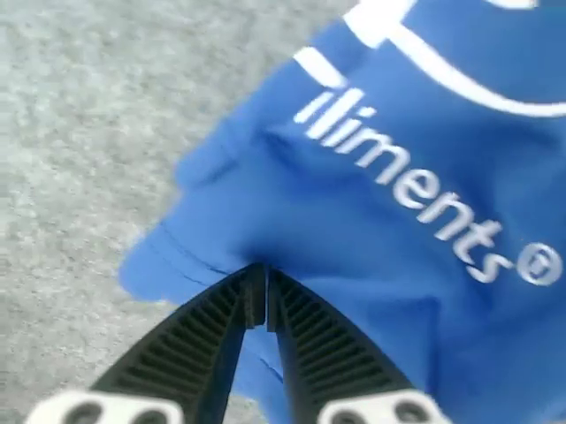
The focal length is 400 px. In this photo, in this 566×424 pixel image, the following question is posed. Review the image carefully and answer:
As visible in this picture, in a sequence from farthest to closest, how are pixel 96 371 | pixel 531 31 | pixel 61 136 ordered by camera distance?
pixel 96 371 → pixel 61 136 → pixel 531 31

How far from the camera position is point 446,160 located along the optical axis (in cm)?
12.1

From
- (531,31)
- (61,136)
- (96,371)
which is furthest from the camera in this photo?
(96,371)

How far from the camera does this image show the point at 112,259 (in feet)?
0.501

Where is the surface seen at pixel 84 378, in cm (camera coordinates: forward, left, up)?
(17.5, 9.0, -7.3)

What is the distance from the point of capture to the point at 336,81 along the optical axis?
12.3 cm

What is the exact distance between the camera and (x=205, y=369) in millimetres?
87

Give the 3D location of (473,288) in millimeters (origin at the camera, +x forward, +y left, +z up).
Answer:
(130, -59, -25)

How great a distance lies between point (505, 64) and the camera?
119 mm

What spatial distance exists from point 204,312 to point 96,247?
6.8 centimetres

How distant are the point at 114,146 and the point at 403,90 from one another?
0.318 ft

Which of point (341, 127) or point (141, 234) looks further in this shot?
point (141, 234)

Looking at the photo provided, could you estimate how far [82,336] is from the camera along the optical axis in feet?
0.546

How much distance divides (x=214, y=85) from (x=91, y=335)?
11.5 centimetres

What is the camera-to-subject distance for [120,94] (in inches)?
5.14

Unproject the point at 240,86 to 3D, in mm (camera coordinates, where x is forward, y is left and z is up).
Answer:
(129, 17, 41)

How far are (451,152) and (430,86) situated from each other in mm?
21

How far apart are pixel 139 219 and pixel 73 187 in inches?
0.98

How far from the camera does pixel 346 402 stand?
0.076 m

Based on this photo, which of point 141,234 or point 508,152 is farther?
point 141,234

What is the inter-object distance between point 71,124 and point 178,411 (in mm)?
105

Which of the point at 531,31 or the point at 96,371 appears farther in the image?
the point at 96,371

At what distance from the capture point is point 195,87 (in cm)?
13.0
